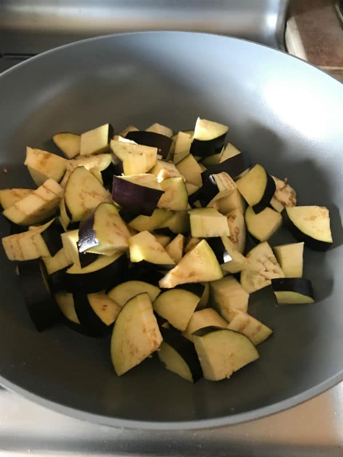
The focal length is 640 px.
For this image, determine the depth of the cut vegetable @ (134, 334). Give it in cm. approx. 41.9 centimetres
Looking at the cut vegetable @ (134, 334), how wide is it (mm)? approx. 33 millimetres
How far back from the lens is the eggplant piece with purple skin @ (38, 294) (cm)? approx. 43.4 centimetres
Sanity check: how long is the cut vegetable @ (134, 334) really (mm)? approx. 55 millimetres
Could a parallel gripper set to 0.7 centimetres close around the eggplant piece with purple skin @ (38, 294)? no
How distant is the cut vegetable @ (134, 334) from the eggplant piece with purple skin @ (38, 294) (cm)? approx. 7.2 centimetres
